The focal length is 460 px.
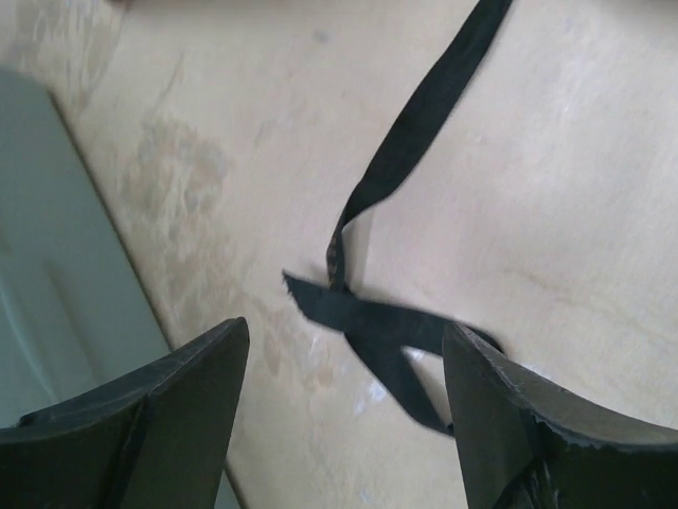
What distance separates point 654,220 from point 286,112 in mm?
216

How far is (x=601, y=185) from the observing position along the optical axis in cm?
22.7

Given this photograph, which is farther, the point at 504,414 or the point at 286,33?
the point at 286,33

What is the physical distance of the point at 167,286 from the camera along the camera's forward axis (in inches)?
13.30

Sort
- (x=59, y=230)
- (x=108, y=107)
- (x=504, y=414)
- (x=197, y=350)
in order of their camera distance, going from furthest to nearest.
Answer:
(x=108, y=107) > (x=59, y=230) > (x=197, y=350) > (x=504, y=414)

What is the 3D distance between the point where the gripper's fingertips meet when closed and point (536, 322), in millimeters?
145

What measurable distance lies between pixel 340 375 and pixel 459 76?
0.192 meters

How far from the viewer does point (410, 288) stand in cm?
27.0

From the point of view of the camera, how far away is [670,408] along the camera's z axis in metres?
0.224

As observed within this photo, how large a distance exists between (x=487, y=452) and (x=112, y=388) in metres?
0.077

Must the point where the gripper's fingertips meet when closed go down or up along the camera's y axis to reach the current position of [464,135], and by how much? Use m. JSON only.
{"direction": "up", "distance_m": 0.091}

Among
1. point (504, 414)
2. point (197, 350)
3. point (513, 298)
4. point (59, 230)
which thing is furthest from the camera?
point (59, 230)

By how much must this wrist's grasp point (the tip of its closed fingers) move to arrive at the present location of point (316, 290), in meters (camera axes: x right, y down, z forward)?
(-0.016, -0.003, 0.137)

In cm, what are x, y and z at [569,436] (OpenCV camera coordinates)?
(3.2, 2.5, 6.0)

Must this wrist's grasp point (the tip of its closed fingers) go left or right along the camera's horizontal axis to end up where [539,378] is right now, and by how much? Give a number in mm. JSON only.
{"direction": "right", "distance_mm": 41}

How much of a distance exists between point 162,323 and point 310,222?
141mm

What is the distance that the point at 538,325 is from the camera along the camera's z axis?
0.245 m

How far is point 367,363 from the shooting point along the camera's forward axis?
11.19 inches

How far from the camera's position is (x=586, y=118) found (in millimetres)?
227

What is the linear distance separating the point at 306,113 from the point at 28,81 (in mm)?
218

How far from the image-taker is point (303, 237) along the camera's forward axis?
0.963ft

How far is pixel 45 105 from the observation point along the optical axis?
34.6 centimetres

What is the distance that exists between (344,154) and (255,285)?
0.346 ft

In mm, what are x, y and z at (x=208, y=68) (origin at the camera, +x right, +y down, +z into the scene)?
(-87, -124, 309)

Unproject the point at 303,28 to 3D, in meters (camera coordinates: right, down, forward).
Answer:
(-0.021, -0.138, 0.281)

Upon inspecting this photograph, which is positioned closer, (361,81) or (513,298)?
(513,298)

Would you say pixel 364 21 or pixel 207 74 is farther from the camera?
pixel 207 74
